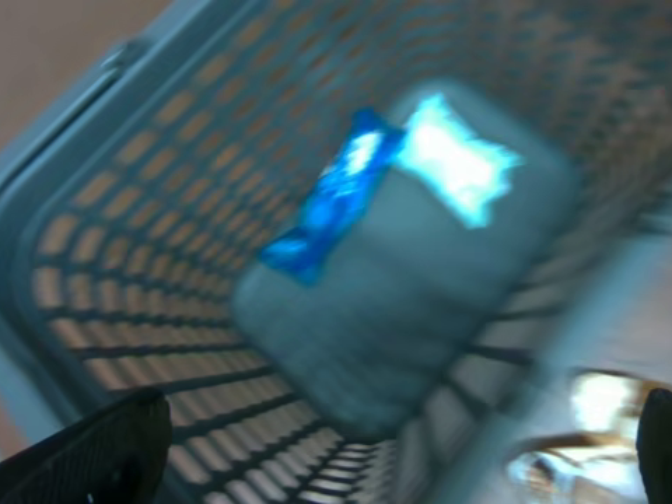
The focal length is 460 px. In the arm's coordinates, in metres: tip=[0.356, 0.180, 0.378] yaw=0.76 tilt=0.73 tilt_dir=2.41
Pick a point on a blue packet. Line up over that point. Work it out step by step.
Blue packet: at (294, 254)
Spot straight below the gripper: (419, 387)
Gap right in the image: about -0.122 m
Gap up in the image: about 0.123 m
Image right, in the arm's axes = (cos(yaw), sin(yaw)) = (cos(0.76), sin(0.76)) = (0.725, 0.689)
Image up, in the arm's axes = (-sin(yaw), cos(yaw)) = (-0.689, 0.725)
Move = gap right * image right + gap up * image up = -0.122 * (0.725, 0.689) + 0.123 * (-0.689, 0.725) = (-0.173, 0.005) m
New position = tip + move = (0.356, 0.180) + (-0.173, 0.005) = (0.183, 0.185) m
Distance to move = sqrt((-0.173)^2 + 0.005^2) = 0.173 m
Already lined up (within 0.02 m)? 0.173 >= 0.02, so no
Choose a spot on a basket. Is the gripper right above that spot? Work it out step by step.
Basket: at (121, 214)
Spot straight below the gripper: (419, 387)
Gap right in the image: about -0.202 m
Gap up in the image: about 0.112 m
Image right, in the arm's axes = (cos(yaw), sin(yaw)) = (cos(0.76), sin(0.76)) = (0.725, 0.689)
Image up, in the arm's axes = (-sin(yaw), cos(yaw)) = (-0.689, 0.725)
Move = gap right * image right + gap up * image up = -0.202 * (0.725, 0.689) + 0.112 * (-0.689, 0.725) = (-0.224, -0.058) m
New position = tip + move = (0.356, 0.180) + (-0.224, -0.058) = (0.132, 0.122) m
Distance to move = sqrt((-0.224)^2 + (-0.058)^2) = 0.231 m
Lined up (within 0.02 m)? 0.231 >= 0.02, so no
